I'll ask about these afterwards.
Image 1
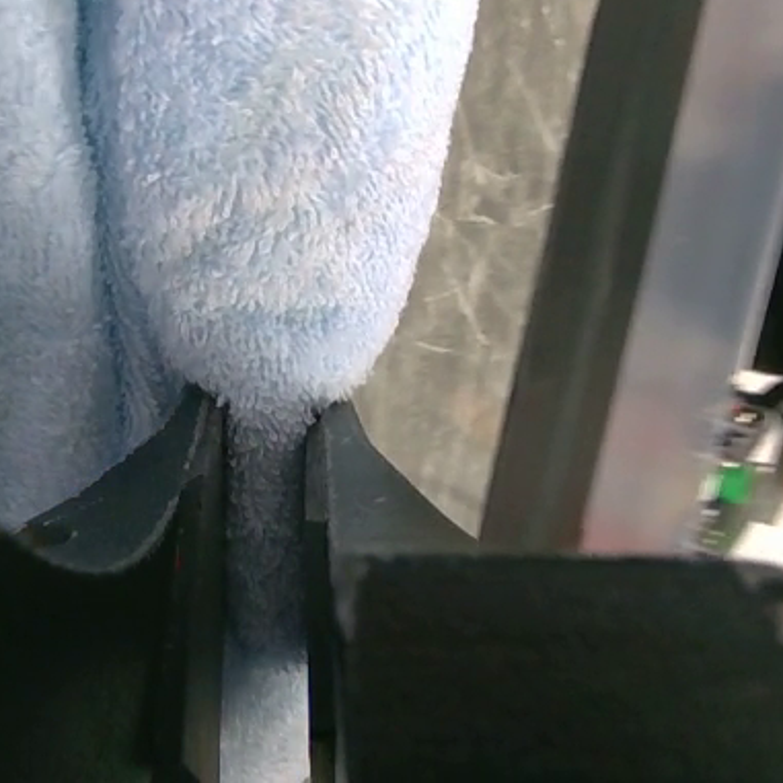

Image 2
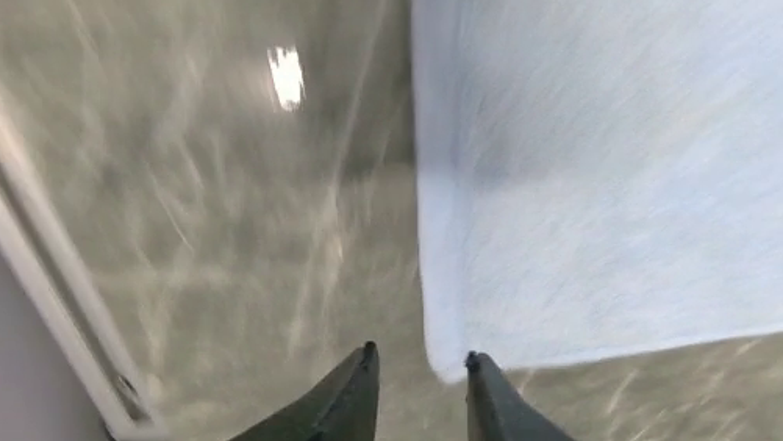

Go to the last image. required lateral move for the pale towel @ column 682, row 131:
right
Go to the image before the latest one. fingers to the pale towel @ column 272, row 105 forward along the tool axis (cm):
0.9
